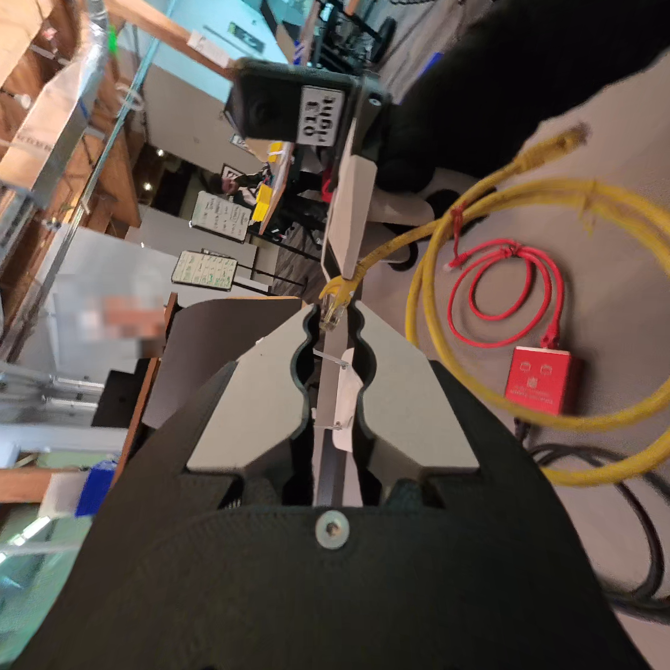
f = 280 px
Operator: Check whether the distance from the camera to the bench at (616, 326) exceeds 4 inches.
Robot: yes
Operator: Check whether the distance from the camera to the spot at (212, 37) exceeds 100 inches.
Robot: yes
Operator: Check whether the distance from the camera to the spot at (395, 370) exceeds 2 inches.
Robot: yes
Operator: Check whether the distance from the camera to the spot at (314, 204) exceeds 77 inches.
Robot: yes
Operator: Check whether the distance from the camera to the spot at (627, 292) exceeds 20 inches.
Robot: no
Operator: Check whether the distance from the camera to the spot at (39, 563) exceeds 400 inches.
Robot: no
